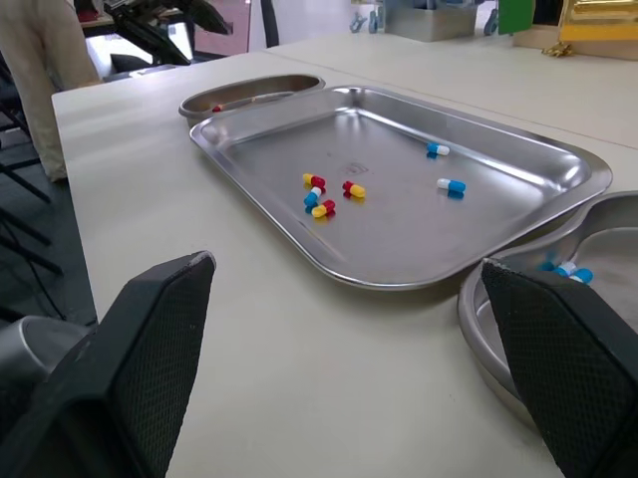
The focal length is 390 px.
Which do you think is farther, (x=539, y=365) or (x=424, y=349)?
(x=424, y=349)

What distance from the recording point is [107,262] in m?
0.250

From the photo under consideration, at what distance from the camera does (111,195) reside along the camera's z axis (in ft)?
1.079

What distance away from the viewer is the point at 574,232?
191 millimetres

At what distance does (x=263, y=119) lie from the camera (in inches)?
15.94

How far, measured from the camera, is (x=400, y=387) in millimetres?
154

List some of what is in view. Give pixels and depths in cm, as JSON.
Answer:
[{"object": "tray", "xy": [398, 228], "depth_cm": 24.7}]

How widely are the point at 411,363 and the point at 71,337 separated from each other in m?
0.378

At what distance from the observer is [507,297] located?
9.0 centimetres

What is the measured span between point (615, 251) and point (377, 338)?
0.137m

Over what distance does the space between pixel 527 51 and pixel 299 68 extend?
354mm

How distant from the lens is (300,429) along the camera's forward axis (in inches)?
5.70

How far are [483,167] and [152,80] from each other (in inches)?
24.05

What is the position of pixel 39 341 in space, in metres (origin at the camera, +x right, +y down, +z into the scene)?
(-0.262, 0.093, 0.362)

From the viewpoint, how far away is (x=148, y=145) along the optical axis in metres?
0.416

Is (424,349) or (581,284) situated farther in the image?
(424,349)

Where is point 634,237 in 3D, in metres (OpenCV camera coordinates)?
(0.171, -0.003, 0.206)

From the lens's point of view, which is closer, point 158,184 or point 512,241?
point 512,241
